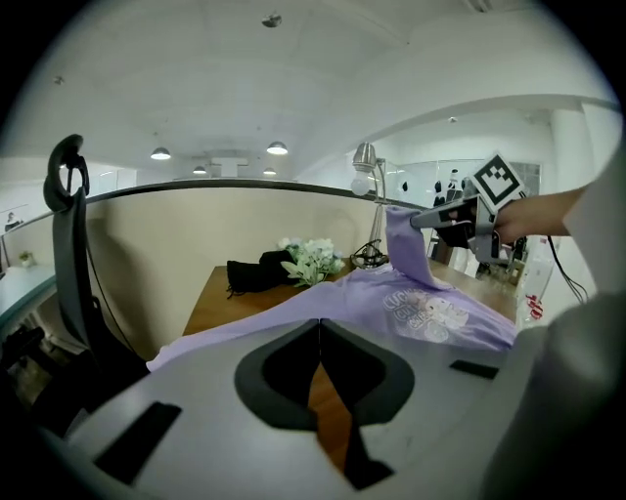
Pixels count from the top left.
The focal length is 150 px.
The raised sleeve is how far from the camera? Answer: 268 millimetres
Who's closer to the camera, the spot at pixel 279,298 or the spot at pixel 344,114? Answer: The spot at pixel 279,298
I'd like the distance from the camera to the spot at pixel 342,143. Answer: 2560 millimetres
